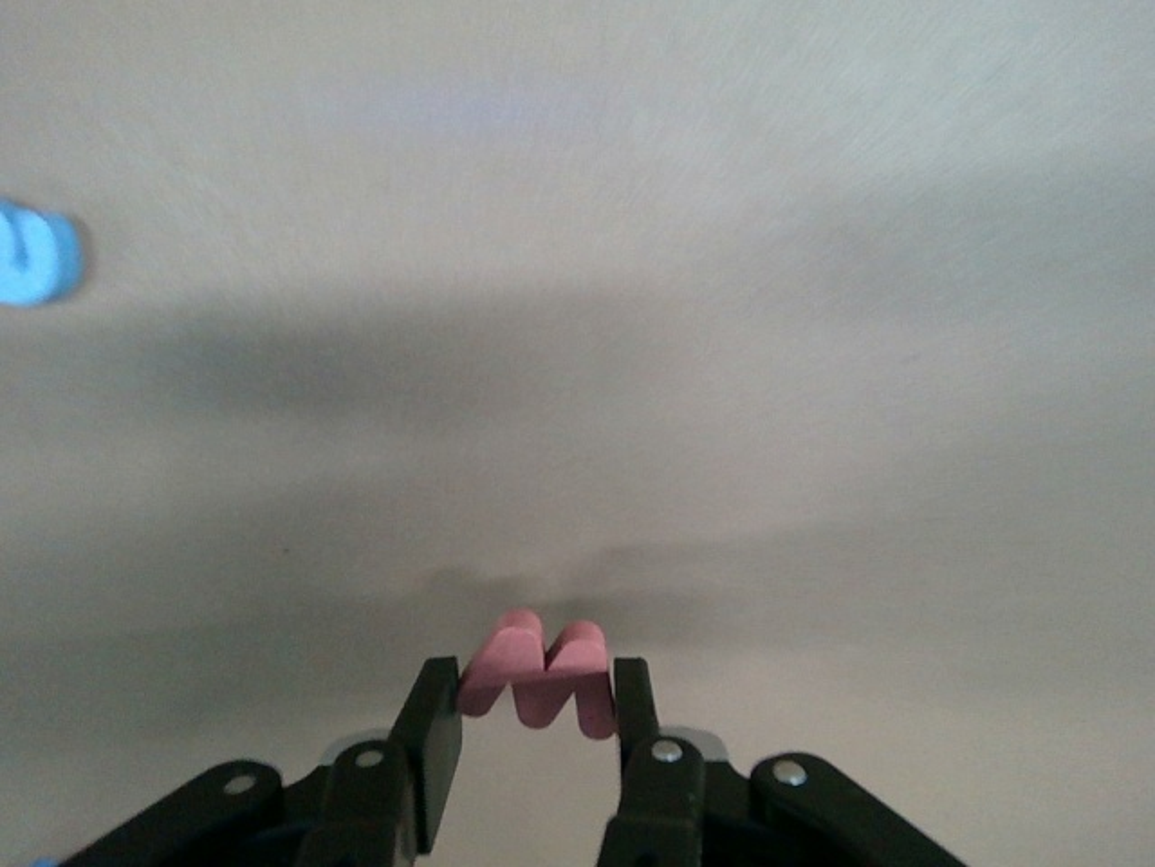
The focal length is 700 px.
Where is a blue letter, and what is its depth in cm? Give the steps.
Location: (36, 253)
Edges: (42, 212), (42, 304)
Apparent span = 304 - 212 = 92 px
Real span ≈ 2.2 cm
Distance = focal length × real span / apparent span = 700 × 2.2 / 92 = 16.7 cm
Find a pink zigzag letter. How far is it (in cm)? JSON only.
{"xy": [536, 674], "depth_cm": 15.3}
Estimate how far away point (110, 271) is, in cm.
17.5
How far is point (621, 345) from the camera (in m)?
0.178
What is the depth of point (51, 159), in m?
0.168
